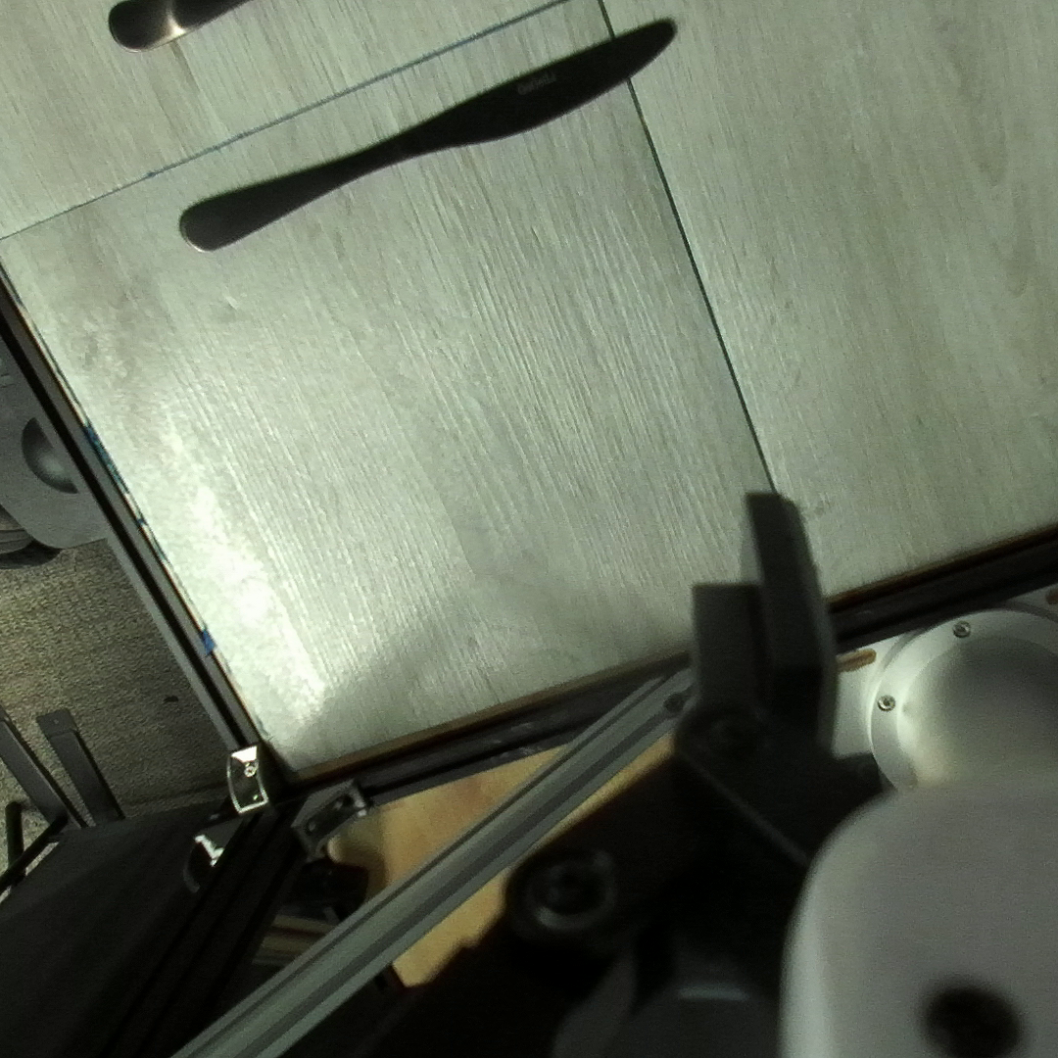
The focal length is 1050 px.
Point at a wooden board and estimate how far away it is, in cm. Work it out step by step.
Location: (408, 398)
Endpoints: (293, 119), (534, 691)
Size in the image = √((534 − 293)² + (691 − 119)²) = 621 px
Physical size ≈ 30.2 cm
Distance = focal length × physical size / size in the image = 1050 × 30.2 / 621 = 51.1 cm
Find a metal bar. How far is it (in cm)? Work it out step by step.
Location: (56, 721)
Endpoints: (50, 712), (110, 820)
Size in the image = √((110 − 50)² + (820 − 712)²) = 124 px
Physical size ≈ 19.9 cm
Distance = focal length × physical size / size in the image = 1050 × 19.9 / 124 = 168.5 cm
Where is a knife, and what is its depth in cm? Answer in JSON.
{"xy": [558, 86], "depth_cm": 46.2}
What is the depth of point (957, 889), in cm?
7.5
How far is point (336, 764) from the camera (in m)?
0.584
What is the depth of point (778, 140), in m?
0.468
